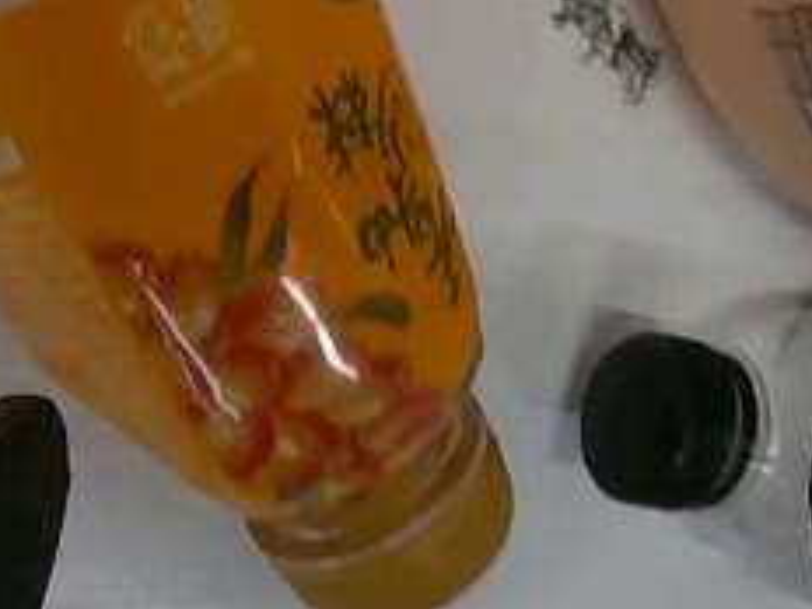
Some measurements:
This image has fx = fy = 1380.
Question: Right or left: which direction should I push the smooth black cap at (x=670, y=418) to close its gap with the photo's centre line? Format: JSON
Answer: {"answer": "left"}

Question: If the image were flipped vertically, which would be further left, the orange bottle at (x=190, y=190) or the smooth black cap at (x=670, y=418)? Format: JSON
Answer: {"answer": "the orange bottle"}

Question: If this photo were rotated a quarter turn anticlockwise, which part would the orange bottle at (x=190, y=190) end up in, top or bottom? Format: JSON
Answer: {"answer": "bottom"}

